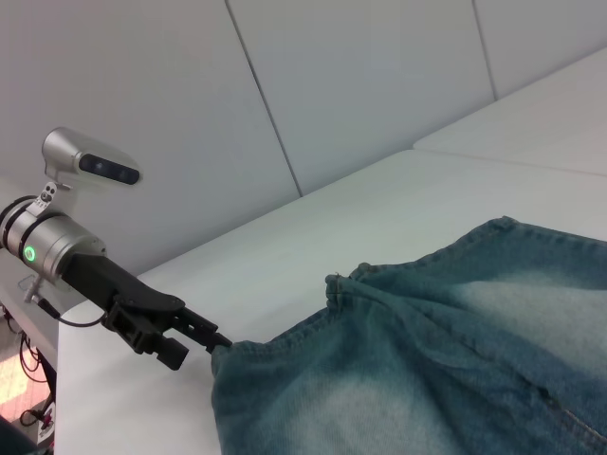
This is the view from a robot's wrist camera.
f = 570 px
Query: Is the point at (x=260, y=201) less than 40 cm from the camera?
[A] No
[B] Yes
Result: [A] No
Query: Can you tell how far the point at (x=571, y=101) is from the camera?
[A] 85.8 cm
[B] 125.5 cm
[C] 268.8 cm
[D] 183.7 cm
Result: [A] 85.8 cm
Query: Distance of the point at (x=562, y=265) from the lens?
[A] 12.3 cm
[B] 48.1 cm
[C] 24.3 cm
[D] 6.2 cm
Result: [B] 48.1 cm
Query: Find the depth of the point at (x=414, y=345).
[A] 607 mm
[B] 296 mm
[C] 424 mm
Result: [C] 424 mm
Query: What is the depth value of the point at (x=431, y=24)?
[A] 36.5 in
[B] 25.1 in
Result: [A] 36.5 in
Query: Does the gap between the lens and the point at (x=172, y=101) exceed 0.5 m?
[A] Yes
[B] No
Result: [A] Yes
